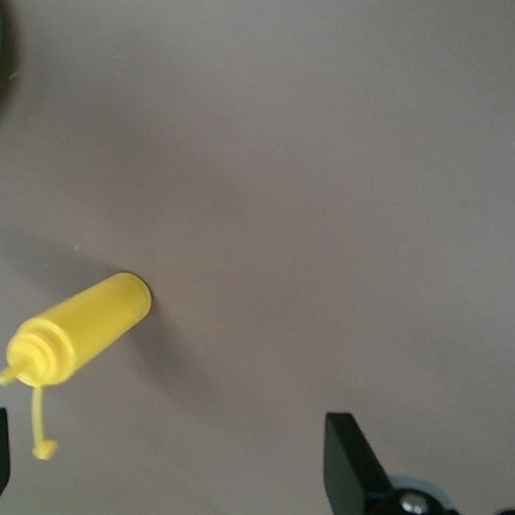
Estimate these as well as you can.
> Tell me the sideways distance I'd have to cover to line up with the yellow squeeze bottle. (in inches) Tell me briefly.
3.3 inches left, roughly.
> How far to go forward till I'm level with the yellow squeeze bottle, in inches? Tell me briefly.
Still 7.5 inches.
